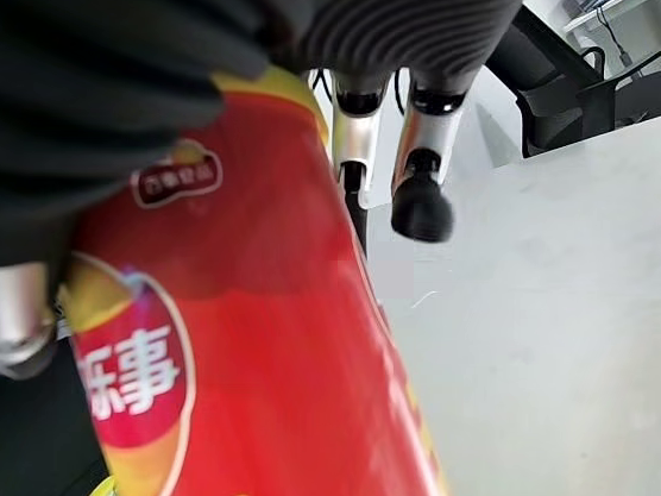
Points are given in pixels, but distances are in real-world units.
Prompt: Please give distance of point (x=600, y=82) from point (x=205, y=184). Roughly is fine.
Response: 95 cm

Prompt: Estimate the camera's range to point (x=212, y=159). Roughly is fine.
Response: 7 cm

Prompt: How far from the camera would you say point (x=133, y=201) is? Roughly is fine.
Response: 6 cm

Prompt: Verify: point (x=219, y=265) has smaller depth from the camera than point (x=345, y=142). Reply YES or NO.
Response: YES

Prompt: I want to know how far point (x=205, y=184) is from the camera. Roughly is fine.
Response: 6 cm

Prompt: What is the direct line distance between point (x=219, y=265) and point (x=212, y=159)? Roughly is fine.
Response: 2 cm

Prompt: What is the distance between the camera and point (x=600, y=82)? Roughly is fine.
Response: 77 cm

